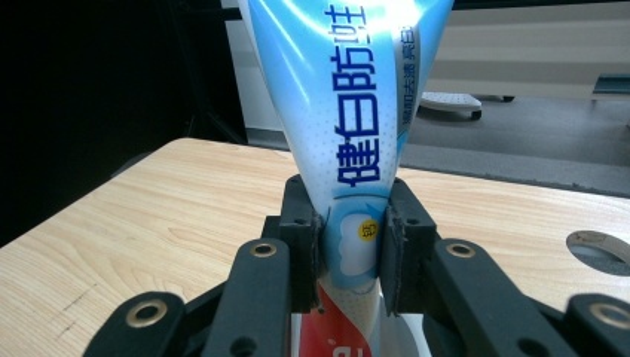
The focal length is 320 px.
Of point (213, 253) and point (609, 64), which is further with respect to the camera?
point (609, 64)

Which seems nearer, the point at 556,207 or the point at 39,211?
the point at 556,207

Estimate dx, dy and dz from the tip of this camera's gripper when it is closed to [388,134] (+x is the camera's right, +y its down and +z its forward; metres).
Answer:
(0.010, -0.020, -0.031)

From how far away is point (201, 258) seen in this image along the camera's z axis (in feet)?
0.99

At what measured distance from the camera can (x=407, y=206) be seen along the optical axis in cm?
8.5

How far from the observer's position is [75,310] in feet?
0.87

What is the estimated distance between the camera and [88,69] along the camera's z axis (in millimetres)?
1204

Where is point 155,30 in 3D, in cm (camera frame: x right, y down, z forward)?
(-68.4, -64.3, 138.2)

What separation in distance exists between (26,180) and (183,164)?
1071 mm

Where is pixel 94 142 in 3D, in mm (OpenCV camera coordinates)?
(-897, -153, 1309)

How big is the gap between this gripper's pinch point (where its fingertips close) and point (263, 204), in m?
0.26

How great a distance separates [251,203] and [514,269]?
0.26 metres

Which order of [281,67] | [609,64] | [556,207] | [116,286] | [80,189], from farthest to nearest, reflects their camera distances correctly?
1. [80,189]
2. [609,64]
3. [556,207]
4. [116,286]
5. [281,67]

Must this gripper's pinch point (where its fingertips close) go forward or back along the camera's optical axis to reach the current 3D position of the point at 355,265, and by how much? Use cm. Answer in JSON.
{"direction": "back", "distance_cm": 2.4}

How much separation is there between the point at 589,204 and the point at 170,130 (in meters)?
1.66

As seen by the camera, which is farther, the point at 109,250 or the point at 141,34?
the point at 141,34

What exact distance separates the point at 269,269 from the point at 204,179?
0.38 m

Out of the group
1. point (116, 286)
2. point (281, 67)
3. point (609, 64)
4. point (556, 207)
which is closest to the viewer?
point (281, 67)

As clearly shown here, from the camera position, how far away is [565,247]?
0.894 ft

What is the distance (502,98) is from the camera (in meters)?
2.04

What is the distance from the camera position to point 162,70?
1.47 meters

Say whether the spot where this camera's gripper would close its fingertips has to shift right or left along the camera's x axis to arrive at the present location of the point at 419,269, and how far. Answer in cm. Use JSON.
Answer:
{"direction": "right", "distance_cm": 1.7}

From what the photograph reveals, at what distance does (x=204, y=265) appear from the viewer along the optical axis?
0.963ft

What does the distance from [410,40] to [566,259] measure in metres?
0.28

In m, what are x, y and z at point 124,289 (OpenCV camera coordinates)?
(-0.165, 0.096, 0.279)

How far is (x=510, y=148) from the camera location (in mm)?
1555

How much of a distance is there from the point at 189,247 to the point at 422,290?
28.1 centimetres
